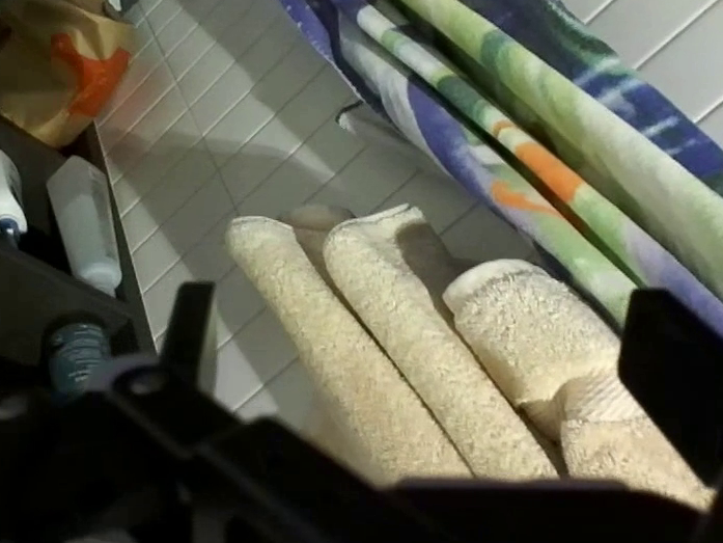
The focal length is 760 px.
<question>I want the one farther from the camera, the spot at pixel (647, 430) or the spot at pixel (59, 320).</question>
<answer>spot at pixel (59, 320)</answer>
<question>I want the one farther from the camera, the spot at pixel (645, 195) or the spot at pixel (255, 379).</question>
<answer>spot at pixel (255, 379)</answer>
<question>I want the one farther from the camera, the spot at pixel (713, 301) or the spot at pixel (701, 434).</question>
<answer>spot at pixel (713, 301)</answer>
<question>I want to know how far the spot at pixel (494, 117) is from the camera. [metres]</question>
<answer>0.509</answer>
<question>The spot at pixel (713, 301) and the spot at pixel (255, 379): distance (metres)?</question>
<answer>0.420</answer>
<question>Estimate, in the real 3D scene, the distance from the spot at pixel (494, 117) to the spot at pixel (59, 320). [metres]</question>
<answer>0.523</answer>
